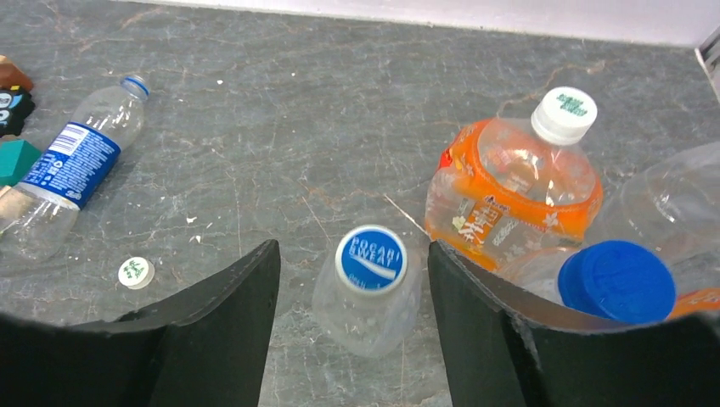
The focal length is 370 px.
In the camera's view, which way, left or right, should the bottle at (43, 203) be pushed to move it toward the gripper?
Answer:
right
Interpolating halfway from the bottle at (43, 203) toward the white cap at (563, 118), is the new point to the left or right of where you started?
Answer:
right
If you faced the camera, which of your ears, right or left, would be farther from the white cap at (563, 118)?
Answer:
right
